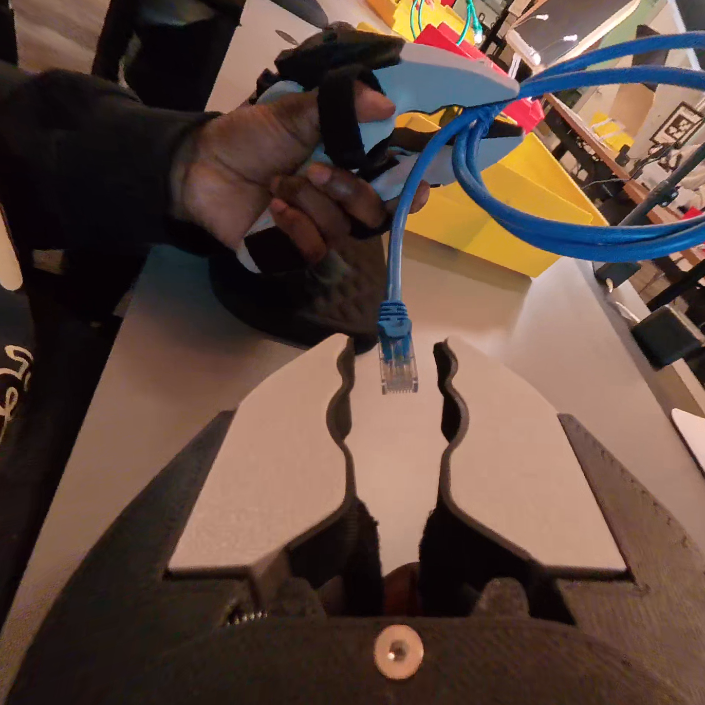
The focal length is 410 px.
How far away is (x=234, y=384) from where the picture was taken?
0.229 m

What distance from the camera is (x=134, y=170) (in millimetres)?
230

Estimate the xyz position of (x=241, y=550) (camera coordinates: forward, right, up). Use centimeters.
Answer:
(6.6, -1.7, -3.1)

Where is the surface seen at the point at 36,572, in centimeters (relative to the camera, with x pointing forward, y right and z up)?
(14.9, -10.4, -7.4)

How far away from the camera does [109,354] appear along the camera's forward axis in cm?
21.0

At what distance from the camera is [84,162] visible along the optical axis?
23.0cm

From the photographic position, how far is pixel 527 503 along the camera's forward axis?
0.226 ft

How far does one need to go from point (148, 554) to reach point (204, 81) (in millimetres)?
1073

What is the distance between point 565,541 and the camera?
0.062m

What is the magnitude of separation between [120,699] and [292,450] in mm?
43

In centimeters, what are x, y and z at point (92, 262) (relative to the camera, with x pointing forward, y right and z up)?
(25.9, -14.5, 5.0)

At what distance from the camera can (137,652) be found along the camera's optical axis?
55 millimetres

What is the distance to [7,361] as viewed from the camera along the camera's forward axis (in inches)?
7.82

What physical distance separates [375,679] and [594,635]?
30mm

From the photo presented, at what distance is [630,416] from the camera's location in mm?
419
